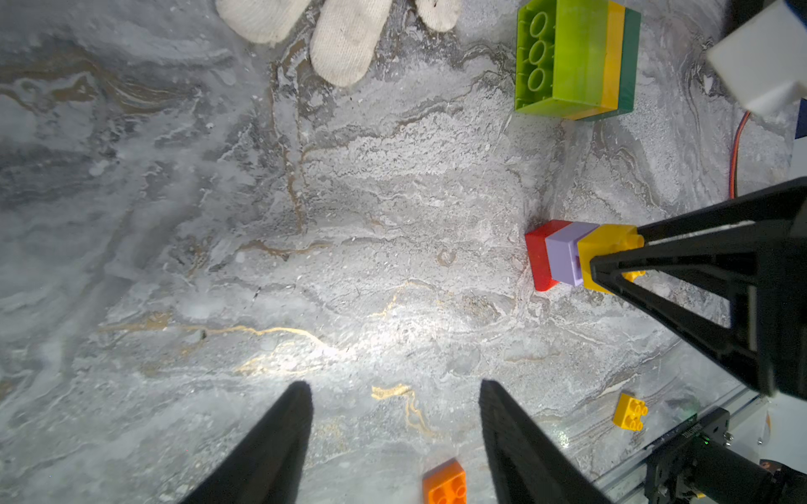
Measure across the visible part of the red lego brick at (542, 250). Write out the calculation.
Real span ≈ 5.1 cm
Edges: (535, 287), (549, 221)
Span in the image = √((549 − 535)² + (287 − 221)²) = 67 px
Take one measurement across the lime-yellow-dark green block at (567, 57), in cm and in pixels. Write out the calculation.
Real span ≈ 5.9 cm
Edges: (516, 55), (605, 59)
Span in the image = √((605 − 516)² + (59 − 55)²) = 89 px
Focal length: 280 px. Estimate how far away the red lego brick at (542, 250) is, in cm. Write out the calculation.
Depth = focal length × real span / span in the image = 280 × 5.1 / 67 = 21.3 cm
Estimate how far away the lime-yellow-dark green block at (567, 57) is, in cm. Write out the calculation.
Depth = focal length × real span / span in the image = 280 × 5.9 / 89 = 18.6 cm
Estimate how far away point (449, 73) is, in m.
0.179
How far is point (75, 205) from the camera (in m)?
0.116
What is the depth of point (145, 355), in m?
0.131
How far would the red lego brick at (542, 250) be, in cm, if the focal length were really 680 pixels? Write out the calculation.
Depth = focal length × real span / span in the image = 680 × 5.1 / 67 = 51.8 cm
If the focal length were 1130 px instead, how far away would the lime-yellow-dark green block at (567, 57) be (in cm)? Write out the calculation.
Depth = focal length × real span / span in the image = 1130 × 5.9 / 89 = 74.9 cm
